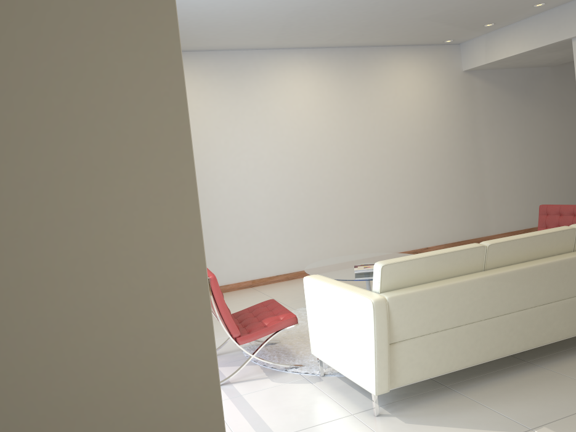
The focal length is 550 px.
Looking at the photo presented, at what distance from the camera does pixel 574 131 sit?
9.53m

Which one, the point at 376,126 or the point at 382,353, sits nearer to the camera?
the point at 382,353

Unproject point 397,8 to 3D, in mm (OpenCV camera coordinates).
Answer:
(1238, -2348, 6092)

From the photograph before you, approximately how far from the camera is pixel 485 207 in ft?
29.0

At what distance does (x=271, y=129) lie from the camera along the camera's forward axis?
7.42 metres

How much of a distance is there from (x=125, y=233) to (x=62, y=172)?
17 cm

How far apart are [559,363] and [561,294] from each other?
495mm

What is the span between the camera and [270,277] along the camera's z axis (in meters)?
7.47

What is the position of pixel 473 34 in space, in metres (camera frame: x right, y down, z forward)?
(2.74, -2.68, 7.99)

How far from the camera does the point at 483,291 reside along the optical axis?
3437 mm

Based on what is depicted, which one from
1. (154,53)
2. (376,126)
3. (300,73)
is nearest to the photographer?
(154,53)

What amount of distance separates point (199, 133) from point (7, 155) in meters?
6.11

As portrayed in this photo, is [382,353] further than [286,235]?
No

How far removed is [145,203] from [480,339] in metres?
2.95

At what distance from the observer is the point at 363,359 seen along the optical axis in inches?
131

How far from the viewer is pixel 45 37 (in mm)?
1045

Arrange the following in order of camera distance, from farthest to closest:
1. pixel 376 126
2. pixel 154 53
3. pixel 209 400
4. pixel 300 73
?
pixel 376 126 > pixel 300 73 > pixel 209 400 > pixel 154 53

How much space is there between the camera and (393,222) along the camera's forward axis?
820cm

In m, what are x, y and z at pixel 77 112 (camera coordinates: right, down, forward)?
(-0.42, -0.21, 1.07)

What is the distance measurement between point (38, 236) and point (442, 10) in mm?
6312

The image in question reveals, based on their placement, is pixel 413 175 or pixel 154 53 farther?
pixel 413 175

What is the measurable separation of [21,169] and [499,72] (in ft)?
29.8

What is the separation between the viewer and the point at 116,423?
1129 mm
